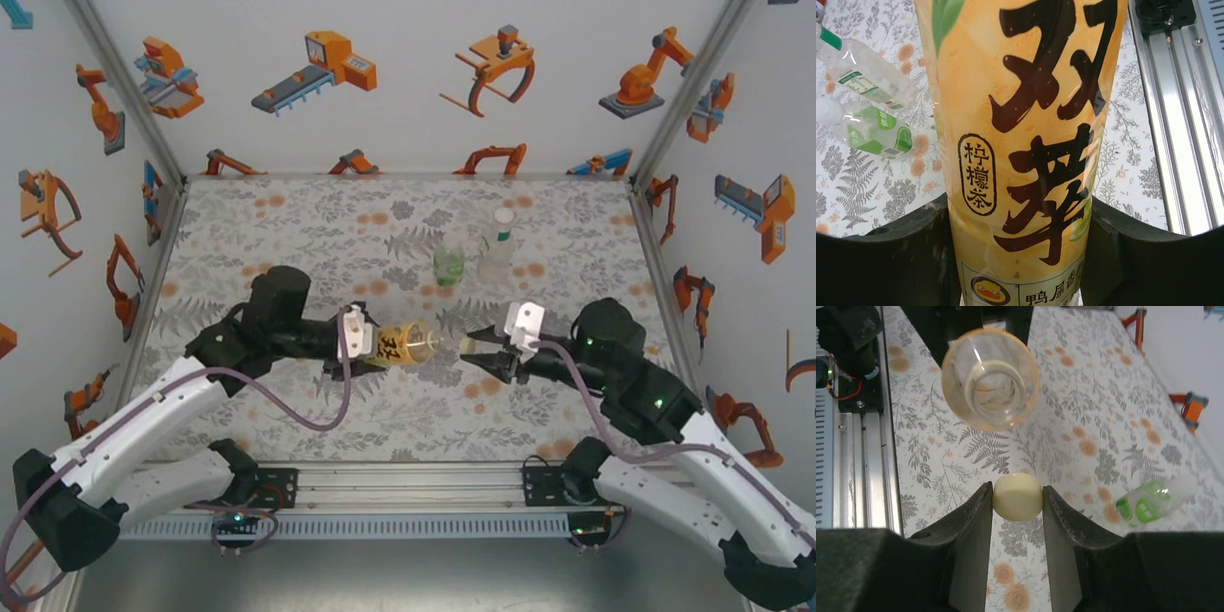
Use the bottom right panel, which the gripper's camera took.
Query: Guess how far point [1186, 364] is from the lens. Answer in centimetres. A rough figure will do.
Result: Maybe 69 cm.
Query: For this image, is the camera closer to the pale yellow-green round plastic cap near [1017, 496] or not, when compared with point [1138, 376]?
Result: Yes
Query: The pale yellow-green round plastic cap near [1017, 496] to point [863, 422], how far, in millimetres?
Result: I'd say 432 mm.
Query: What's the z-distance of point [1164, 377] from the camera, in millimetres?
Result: About 755 mm.
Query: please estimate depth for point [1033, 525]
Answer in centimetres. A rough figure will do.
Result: About 44 cm.
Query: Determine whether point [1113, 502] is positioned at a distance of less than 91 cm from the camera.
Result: Yes
